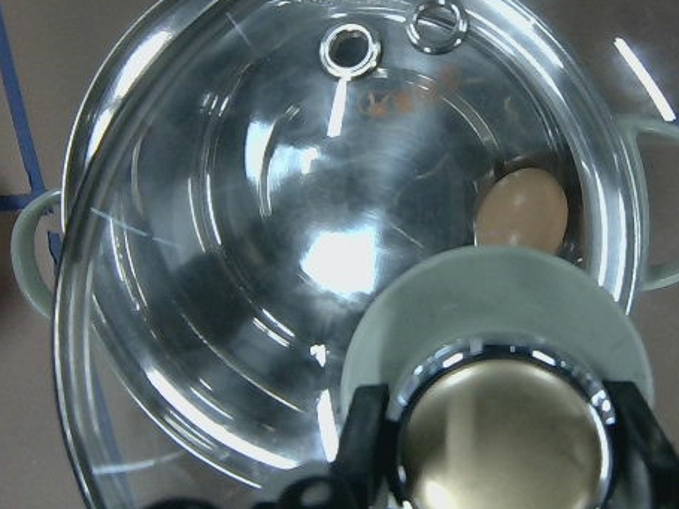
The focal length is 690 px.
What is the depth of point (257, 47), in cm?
21.7
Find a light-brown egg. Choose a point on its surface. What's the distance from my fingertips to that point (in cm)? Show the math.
Where the fingertips would meet: at (492, 421), depth ≈ 16.0 cm
Light-brown egg: at (523, 212), depth ≈ 29.7 cm
Forward = object depth - fingertip depth = 29.7 - 16.0 = 13.7 cm
Right of the fingertips ≈ 2.3 cm
Down from the fingertips ≈ -4.0 cm
Total distance = sqrt(forward^2 + right^2 + down^2) = sqrt(13.7^2 + 2.3^2 + (-4.0)^2) = 14.5 cm
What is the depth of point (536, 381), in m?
0.133
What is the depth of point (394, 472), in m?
0.134
